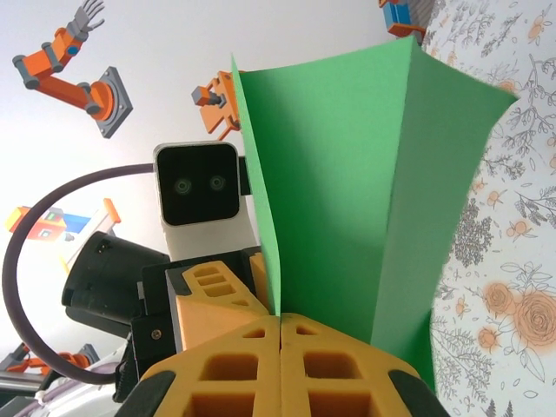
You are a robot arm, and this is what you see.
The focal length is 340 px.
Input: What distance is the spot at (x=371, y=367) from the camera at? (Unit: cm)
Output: 6 centimetres
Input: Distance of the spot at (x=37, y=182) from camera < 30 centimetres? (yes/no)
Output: No
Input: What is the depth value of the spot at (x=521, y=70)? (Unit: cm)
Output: 33 centimetres
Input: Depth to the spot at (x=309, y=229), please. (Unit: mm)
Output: 96 millimetres
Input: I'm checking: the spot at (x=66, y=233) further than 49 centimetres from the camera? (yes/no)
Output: Yes
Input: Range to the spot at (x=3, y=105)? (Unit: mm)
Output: 567 millimetres
